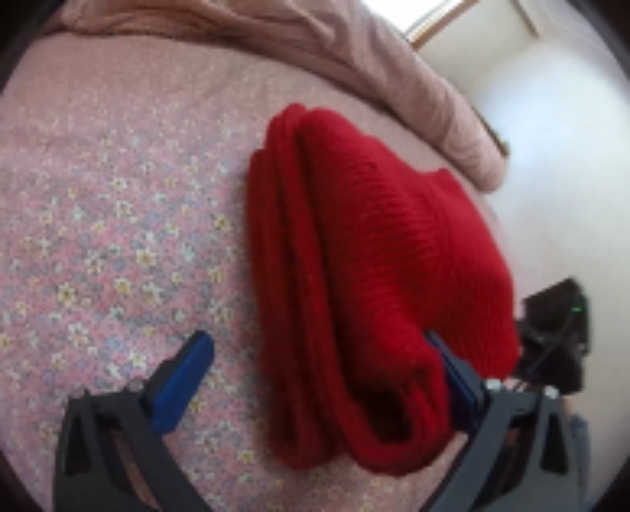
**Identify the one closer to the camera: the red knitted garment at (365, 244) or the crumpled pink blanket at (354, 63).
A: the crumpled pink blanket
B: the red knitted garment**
B: the red knitted garment

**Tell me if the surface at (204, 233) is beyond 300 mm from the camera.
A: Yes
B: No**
B: No

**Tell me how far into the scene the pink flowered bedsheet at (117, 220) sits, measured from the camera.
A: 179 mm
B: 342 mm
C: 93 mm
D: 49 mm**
C: 93 mm

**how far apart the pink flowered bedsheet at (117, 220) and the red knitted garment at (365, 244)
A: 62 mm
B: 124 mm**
B: 124 mm

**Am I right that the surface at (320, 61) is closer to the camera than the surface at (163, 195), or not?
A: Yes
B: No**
B: No

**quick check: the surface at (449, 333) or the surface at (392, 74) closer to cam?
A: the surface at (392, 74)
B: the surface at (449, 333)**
B: the surface at (449, 333)

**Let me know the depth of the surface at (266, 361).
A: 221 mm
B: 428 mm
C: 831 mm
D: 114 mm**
D: 114 mm

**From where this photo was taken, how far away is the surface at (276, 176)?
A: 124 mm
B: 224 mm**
A: 124 mm

